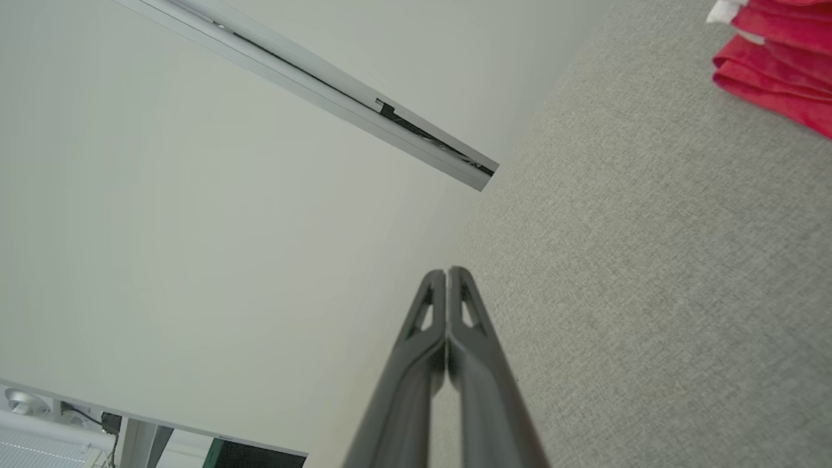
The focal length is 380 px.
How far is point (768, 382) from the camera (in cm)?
12.2
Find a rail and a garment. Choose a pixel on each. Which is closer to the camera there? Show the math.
Rail: at (259, 63), depth ≈ 60.4 cm
Garment: at (824, 62), depth ≈ 13.0 cm
Depths: 13.0 < 60.4
Answer: garment
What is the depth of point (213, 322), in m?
0.832
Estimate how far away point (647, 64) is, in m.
0.246
